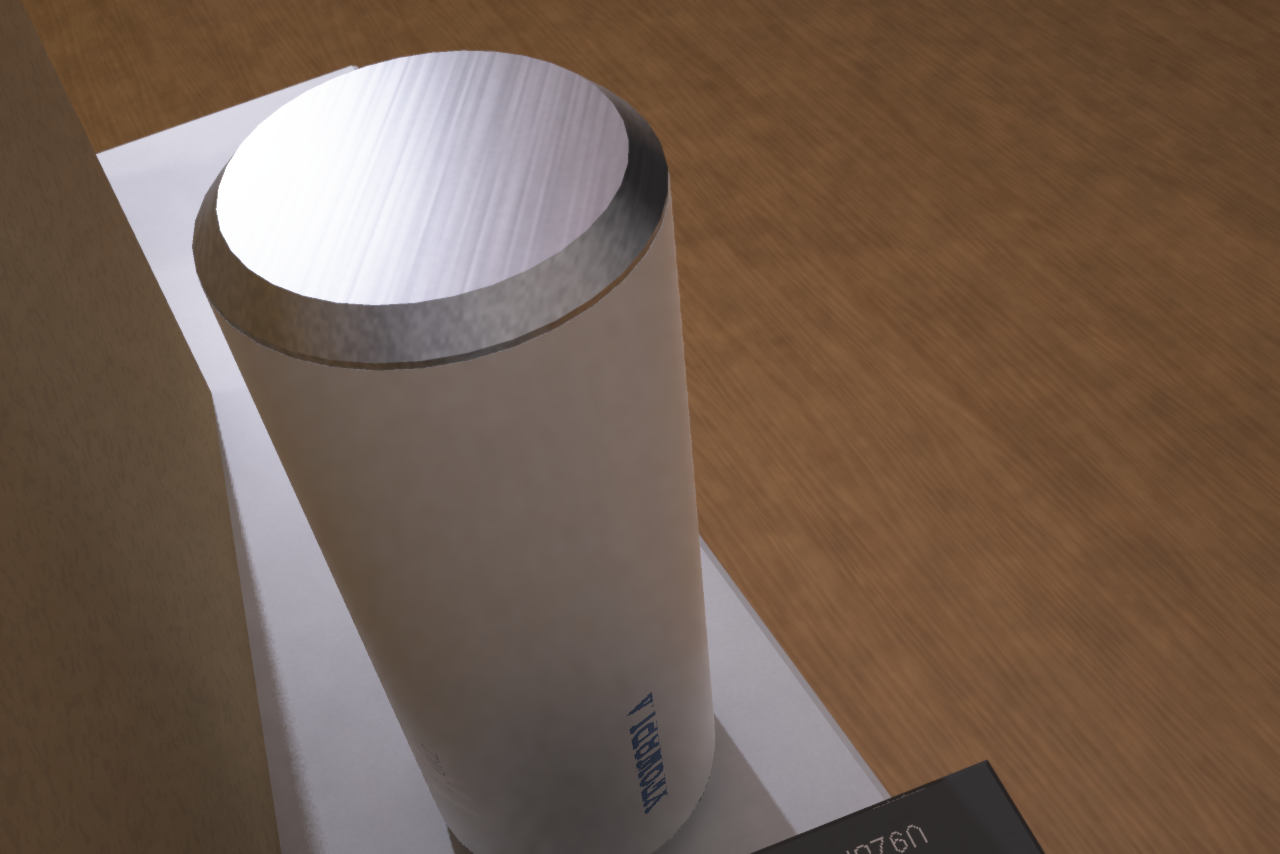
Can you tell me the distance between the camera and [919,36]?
1.877 metres

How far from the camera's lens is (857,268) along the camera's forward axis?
1549 mm

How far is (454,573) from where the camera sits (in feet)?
0.492

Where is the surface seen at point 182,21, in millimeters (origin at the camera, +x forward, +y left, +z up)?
(2090, 751, 666)

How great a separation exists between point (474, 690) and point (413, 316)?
6.6cm

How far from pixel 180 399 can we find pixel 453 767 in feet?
0.383

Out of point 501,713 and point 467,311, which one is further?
point 501,713

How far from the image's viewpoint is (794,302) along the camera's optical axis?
151.8 centimetres

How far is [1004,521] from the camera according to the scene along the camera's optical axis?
1278 mm

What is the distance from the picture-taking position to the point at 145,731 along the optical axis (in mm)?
170

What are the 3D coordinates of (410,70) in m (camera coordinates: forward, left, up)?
(0.151, 0.027, 0.042)

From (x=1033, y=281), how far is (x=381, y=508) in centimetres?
146.3

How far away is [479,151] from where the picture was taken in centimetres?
13.9

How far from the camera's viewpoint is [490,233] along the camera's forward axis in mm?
130

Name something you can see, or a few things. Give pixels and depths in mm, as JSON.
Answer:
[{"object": "can", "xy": [486, 428], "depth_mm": 132}]

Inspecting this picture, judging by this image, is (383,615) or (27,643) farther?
(383,615)

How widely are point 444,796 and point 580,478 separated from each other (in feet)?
0.287

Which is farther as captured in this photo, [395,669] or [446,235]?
[395,669]
